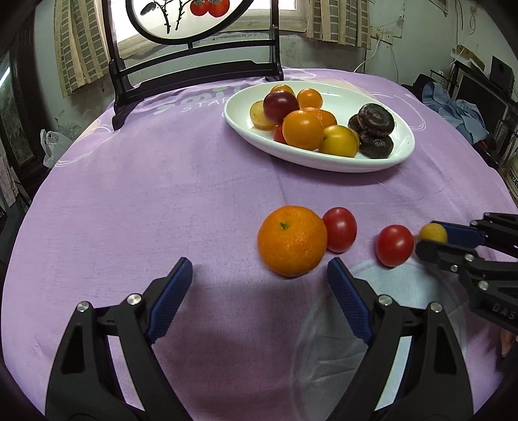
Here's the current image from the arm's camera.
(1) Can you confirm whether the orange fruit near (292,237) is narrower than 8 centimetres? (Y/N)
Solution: Y
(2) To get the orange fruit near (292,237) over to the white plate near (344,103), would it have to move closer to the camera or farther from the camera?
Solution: farther
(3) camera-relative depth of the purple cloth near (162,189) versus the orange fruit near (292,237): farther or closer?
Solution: farther
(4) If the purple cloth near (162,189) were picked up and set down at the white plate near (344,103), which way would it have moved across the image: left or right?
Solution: right
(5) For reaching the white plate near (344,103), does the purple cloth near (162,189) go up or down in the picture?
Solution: up
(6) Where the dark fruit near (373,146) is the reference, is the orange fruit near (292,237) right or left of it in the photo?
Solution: left
